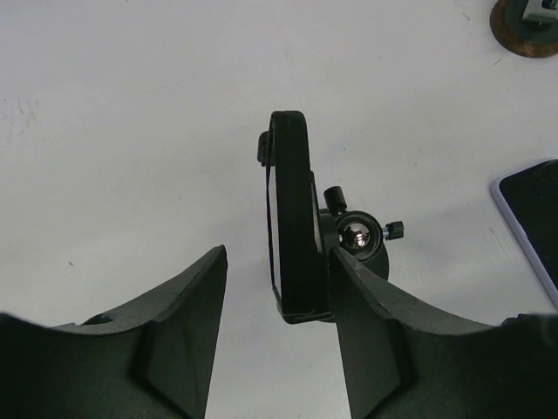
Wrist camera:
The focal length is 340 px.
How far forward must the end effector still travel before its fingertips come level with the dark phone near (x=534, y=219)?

12.7 centimetres.

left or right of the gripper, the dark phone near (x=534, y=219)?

Easy: right.

